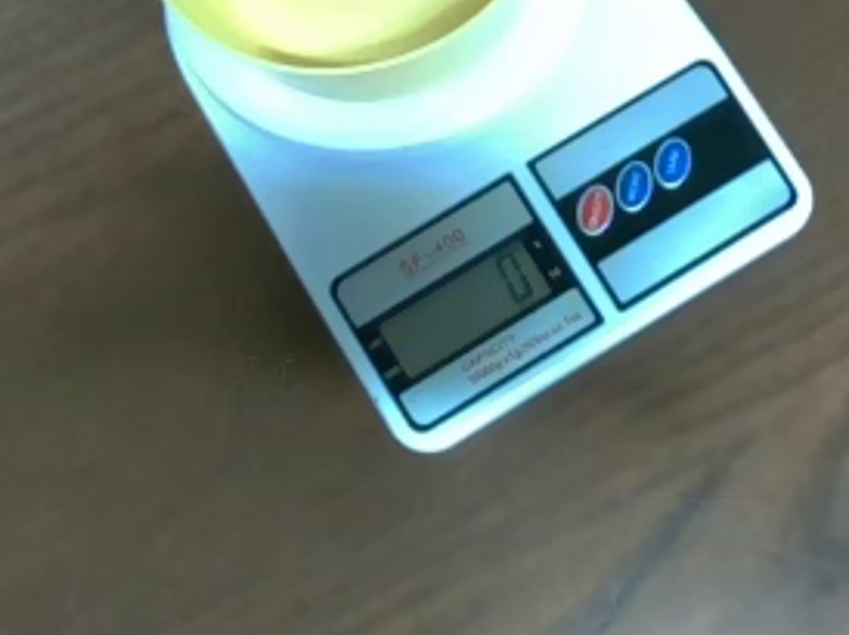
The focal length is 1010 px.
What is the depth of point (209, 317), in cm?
33.8
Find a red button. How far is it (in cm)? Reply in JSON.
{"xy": [596, 202], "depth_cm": 31.4}
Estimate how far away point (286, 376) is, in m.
0.331
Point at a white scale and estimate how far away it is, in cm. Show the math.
Location: (512, 196)
Edges: (282, 245), (685, 2)
Apparent span = √((685 - 282)² + (245 - 2)²) = 471 px
True span ≈ 15.0 cm
Distance = focal length · true span / apparent span = 1010 · 15.0 / 471 = 32.2 cm
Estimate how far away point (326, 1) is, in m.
0.313
